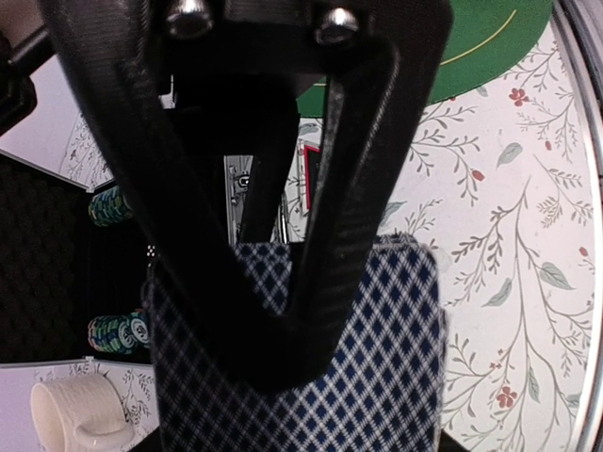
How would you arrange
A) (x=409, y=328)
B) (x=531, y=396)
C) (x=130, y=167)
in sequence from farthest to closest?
1. (x=531, y=396)
2. (x=409, y=328)
3. (x=130, y=167)

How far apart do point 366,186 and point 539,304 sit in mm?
216

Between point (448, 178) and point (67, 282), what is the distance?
1.265 ft

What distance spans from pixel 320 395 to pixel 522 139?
0.819 ft

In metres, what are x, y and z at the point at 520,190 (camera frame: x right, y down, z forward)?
(0.166, -0.023, 0.201)

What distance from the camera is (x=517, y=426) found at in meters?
0.163

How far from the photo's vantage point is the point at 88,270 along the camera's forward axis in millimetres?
298

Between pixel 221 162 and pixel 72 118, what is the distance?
42.2 centimetres

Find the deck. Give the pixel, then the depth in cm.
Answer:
[377, 358], 5.9 cm

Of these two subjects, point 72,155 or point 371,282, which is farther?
point 72,155

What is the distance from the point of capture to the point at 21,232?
23.9 centimetres

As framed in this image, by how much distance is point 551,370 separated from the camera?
164 mm

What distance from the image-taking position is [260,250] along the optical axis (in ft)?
0.204

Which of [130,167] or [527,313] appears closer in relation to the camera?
[130,167]

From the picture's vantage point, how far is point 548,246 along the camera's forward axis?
185mm

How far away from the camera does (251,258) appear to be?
61 millimetres

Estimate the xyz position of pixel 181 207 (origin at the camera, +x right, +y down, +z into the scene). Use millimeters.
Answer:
(-16, -2, 41)

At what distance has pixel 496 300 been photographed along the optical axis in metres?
0.193
